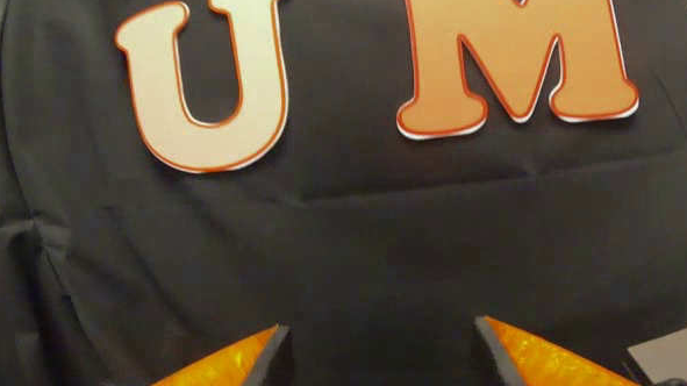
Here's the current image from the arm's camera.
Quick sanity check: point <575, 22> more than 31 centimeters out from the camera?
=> yes
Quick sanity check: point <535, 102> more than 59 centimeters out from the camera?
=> no
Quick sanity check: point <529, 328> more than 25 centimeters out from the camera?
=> yes
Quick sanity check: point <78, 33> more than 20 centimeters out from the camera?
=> yes
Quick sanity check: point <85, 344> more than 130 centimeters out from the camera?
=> no
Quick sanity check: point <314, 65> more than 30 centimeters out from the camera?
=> yes
